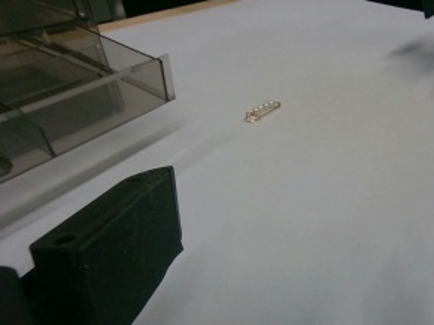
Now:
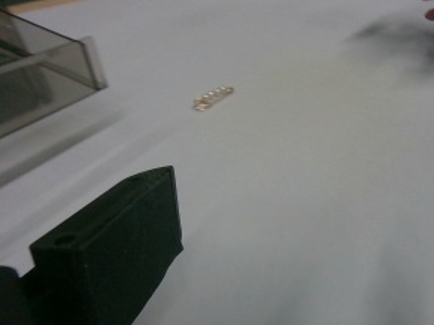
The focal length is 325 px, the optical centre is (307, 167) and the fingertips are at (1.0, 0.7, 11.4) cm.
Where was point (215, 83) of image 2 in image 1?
[265, 98]
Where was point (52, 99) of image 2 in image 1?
[123, 109]
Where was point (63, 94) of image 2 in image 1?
[135, 105]
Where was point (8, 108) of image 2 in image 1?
[86, 117]
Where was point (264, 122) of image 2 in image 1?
[309, 134]
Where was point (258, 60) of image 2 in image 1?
[303, 76]
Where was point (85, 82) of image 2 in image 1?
[159, 95]
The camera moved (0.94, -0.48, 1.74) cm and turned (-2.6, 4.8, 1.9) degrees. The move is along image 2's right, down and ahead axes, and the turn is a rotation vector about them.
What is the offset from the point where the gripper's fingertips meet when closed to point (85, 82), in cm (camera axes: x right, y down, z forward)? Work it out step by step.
In image 1: (159, 95)
Lens distortion: small
With the camera's turn undone = (159, 95) rotated by (2.6, -4.8, -1.9) degrees = (120, 82)
Parallax in x = 120 - 85 = 35 px
Pixels from centre = 120 - 307 = -187 px
Depth = (focal length · move right - pixels from centre · move ahead) / parallax = (325 · 0.94 - (-187) · 1.74) / 35 = (305.5 - (-325.38)) / 35 = 630.88 / 35 = 18.0 cm
Right of the camera = (x - centre x) · depth / focal length = (85 - 307) · 18.0 / 325 = -12.3 cm
Down from the camera = (y - centre y) · depth / focal length = (82 - 167) · 18.0 / 325 = -4.7 cm
Offset = (right, down, depth) - fingertips = (-12.3, -4.7, 18.0) - (1.0, 0.7, 11.4) = (-13.3, -5.4, 6.6) cm
Would the fingertips close on that exact spot? no
